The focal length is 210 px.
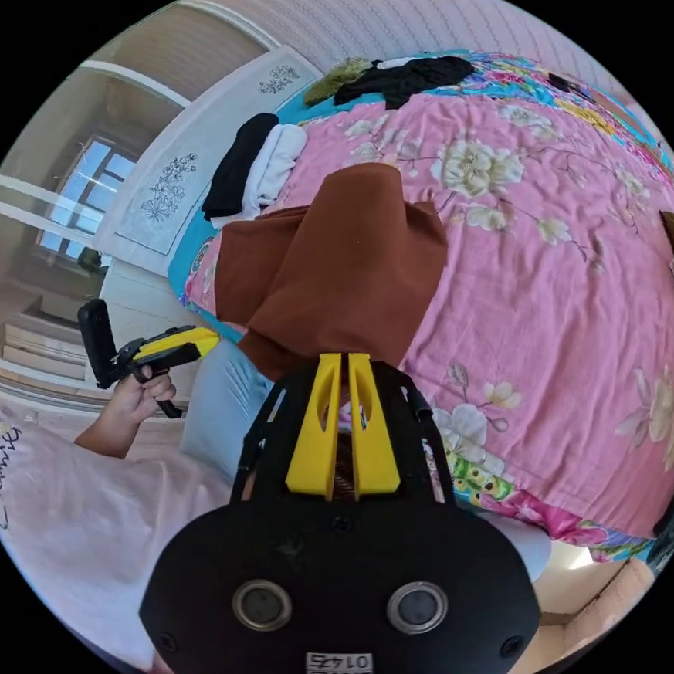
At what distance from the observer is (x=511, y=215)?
18.5 cm

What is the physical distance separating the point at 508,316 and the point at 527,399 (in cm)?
8.3

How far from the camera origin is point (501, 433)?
153 millimetres

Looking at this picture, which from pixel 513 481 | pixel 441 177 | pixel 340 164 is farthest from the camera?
pixel 340 164

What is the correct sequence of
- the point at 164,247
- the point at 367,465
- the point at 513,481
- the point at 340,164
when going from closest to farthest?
the point at 367,465
the point at 513,481
the point at 340,164
the point at 164,247

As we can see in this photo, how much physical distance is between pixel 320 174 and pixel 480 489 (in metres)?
0.603

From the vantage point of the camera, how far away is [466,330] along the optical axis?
0.195 m

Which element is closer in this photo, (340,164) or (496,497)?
(496,497)

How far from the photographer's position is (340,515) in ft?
0.140

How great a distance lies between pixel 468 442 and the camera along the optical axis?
17.0 centimetres

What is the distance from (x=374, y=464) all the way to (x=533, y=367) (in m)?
0.196

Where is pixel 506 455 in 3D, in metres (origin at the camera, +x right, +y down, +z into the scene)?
(0.164, 0.110, 0.146)

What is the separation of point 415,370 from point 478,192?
0.260 m

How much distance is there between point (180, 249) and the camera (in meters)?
0.823

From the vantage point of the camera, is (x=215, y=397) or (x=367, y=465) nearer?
(x=367, y=465)

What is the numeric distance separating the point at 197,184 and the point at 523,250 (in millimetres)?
1267

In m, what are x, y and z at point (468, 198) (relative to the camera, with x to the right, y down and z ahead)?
(0.174, -0.192, 0.225)

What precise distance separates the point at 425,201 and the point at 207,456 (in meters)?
0.532

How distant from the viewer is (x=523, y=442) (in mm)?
139

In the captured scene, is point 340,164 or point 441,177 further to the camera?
point 340,164

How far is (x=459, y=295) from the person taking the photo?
0.682 ft

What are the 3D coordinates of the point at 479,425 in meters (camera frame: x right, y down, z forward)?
(0.136, 0.082, 0.167)

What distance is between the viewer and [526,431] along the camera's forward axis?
0.140m
